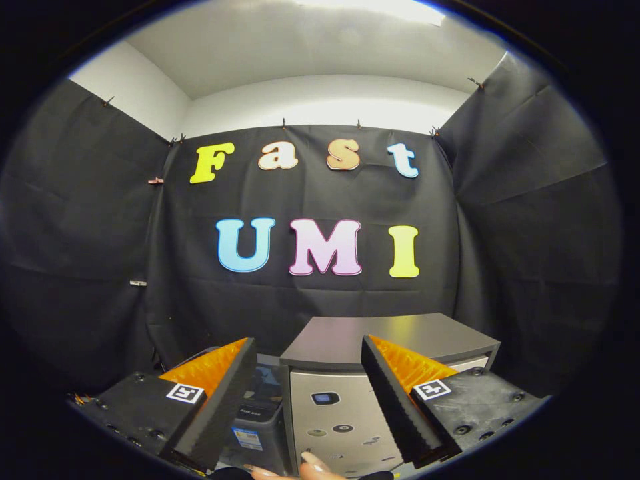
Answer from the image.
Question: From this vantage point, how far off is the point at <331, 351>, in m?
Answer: The depth of the point at <331, 351> is 0.353m.

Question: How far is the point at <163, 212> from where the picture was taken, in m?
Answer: Relative to the camera, the point at <163, 212> sits at a depth of 1.119m.

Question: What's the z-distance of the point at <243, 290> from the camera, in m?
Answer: Seen from the camera, the point at <243, 290> lies at a depth of 1.023m.

